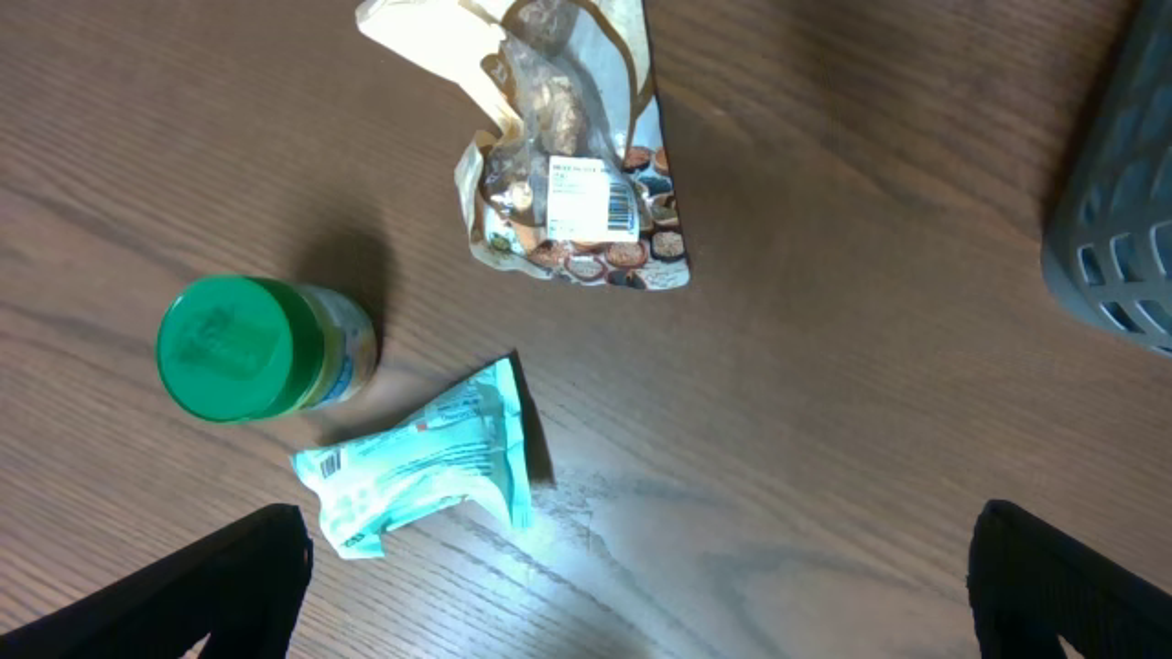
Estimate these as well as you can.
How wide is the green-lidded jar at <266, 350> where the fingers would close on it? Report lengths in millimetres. 60 mm
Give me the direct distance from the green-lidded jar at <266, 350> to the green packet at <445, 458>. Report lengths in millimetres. 93 mm
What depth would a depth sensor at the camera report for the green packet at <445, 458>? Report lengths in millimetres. 287 mm
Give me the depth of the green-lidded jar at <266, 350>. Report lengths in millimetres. 255 mm
